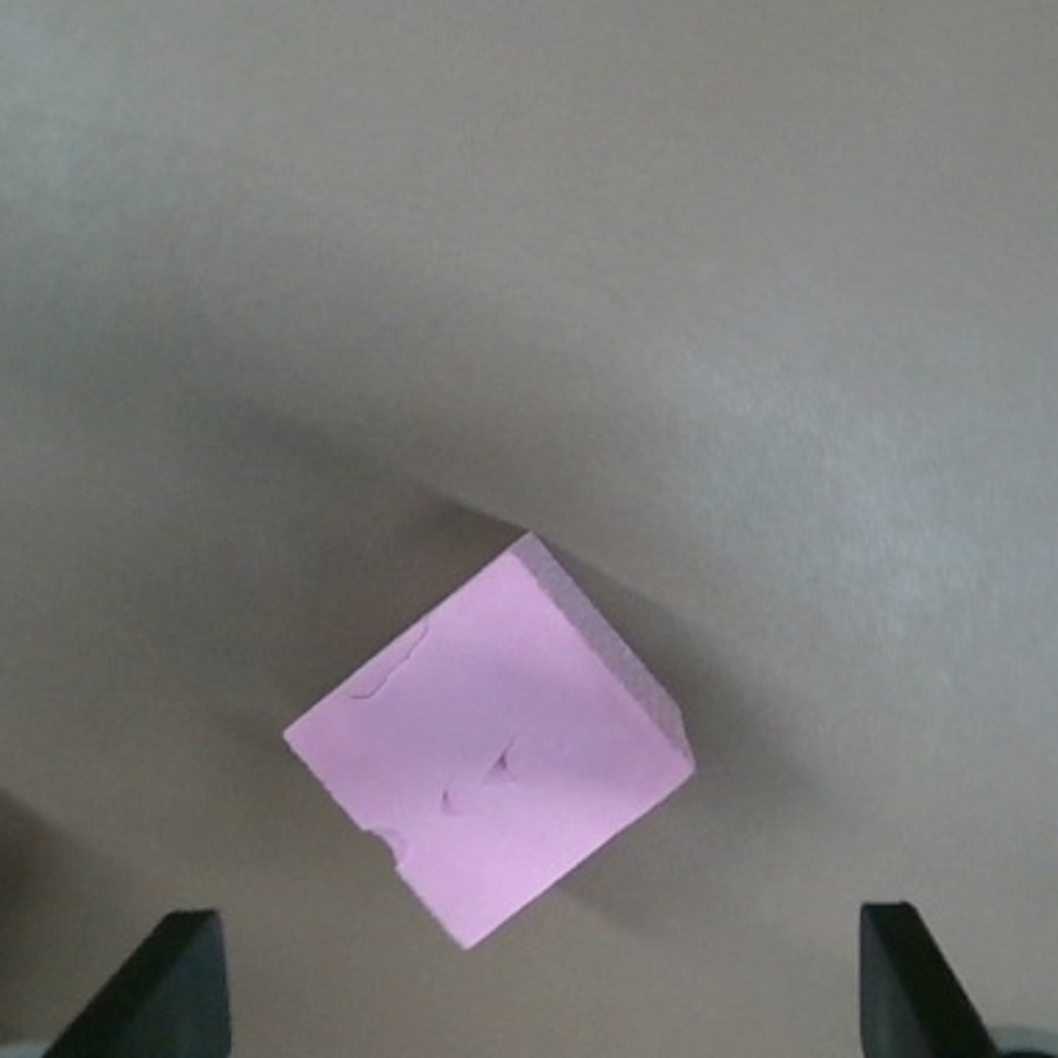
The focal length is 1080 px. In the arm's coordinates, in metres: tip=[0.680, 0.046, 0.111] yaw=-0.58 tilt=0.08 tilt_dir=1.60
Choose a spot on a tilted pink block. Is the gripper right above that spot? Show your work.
Tilted pink block: at (491, 739)
Where the gripper would land: (571, 815)
Error right in the image ≈ -0.016 m
Error up in the image ≈ 0.016 m
Image right, in the arm's axes = (cos(yaw), sin(yaw)) = (cos(-0.58), sin(-0.58)) = (0.836, -0.548)
Image up, in the arm's axes = (-sin(yaw), cos(yaw)) = (0.548, 0.836)
Move = error right × image right + error up × image up = -0.016 × (0.836, -0.548) + 0.016 × (0.548, 0.836) = (-0.005, 0.022) m
Target = tip + move = (0.680, 0.046) + (-0.005, 0.022) = (0.675, 0.068) m
Distance to move = √((-0.005)² + 0.022²) = 0.023 m
Lined up (within 0.02 m)? 0.023 ≥ 0.02, so no
